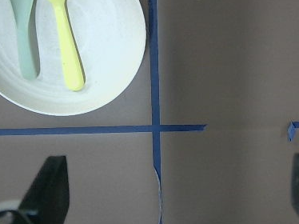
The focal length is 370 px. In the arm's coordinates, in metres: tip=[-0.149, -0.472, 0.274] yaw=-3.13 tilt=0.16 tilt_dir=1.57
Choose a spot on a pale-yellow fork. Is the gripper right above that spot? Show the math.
Pale-yellow fork: at (62, 41)
Where the gripper would land: (168, 16)
Error right in the picture ≈ -0.118 m
Error up in the picture ≈ -0.023 m
Picture right, in the arm's axes = (cos(yaw), sin(yaw)) = (cos(-3.13), sin(-3.13)) = (-1.000, -0.012)
Picture up, in the arm's axes = (-sin(yaw), cos(yaw)) = (0.012, -1.000)
Move = error right × picture right + error up × picture up = -0.118 × (-1.000, -0.012) + (-0.023) × (0.012, -1.000) = (0.118, 0.024) m
New position = tip + move = (-0.149, -0.472) + (0.118, 0.024) = (-0.031, -0.448) m
Distance to move = √(0.118² + 0.024²) = 0.120 m
Lined up (within 0.02 m)? 0.120 ≥ 0.02, so no
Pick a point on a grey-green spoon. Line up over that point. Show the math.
Grey-green spoon: at (23, 14)
Where the gripper would land: (168, 16)
Error right in the picture ≈ -0.156 m
Error up in the picture ≈ 0.009 m
Picture right, in the arm's axes = (cos(yaw), sin(yaw)) = (cos(-3.13), sin(-3.13)) = (-1.000, -0.012)
Picture up, in the arm's axes = (-sin(yaw), cos(yaw)) = (0.012, -1.000)
Move = error right × picture right + error up × picture up = -0.156 × (-1.000, -0.012) + 0.009 × (0.012, -1.000) = (0.156, -0.007) m
New position = tip + move = (-0.149, -0.472) + (0.156, -0.007) = (0.007, -0.479) m
Distance to move = √(0.156² + (-0.007)²) = 0.156 m
Lined up already (within 0.02 m)? 0.156 ≥ 0.02, so no
